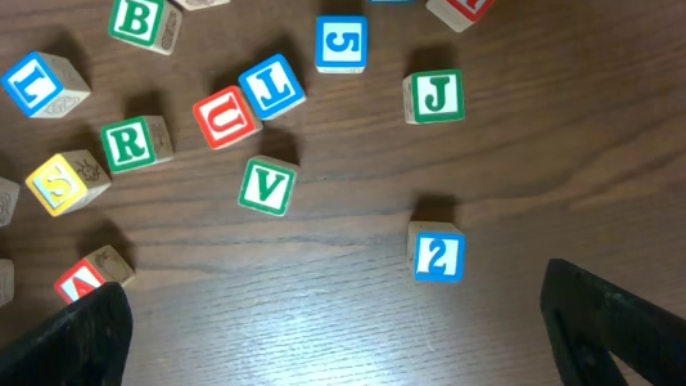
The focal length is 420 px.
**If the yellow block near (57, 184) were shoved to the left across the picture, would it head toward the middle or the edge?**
the edge

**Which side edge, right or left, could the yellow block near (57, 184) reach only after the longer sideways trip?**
right

